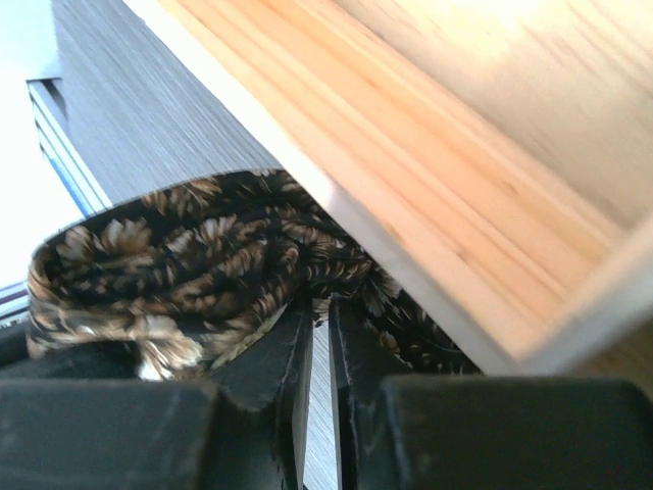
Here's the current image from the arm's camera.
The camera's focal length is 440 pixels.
Between pixel (288, 281) and pixel (520, 219), which is nearer the lens? Tell me briefly.
Pixel (520, 219), by the look of it.

Can you tell me whether pixel (266, 143) or pixel (251, 164) is closer to the camera? Tell me briefly.
That would be pixel (266, 143).

Estimate how far from the lens pixel (27, 151) is. Answer in millimeters. Tell me briefly.
436 millimeters or so.

Where along the depth axis is pixel (478, 93), counting from the camera (millimeters)? Tell me briefly.
About 91 millimeters from the camera.

Please estimate how far pixel (27, 151) lies from pixel (478, 93). Answer in millimeters. Tell me briefly.
Around 481 millimeters.

How far does the camera sit from pixel (172, 284) (millimeters)? Tell me briefly.
107 millimeters, roughly.

Estimate how far pixel (266, 143) lies from pixel (520, 219) in the physical scene. Answer in millimeters. Tell me briefly.
approx 43 millimeters

Measure how far pixel (172, 284) and pixel (251, 164) are from each other. Answer in millimeters. Tell me briefly.
Roughly 76 millimeters.

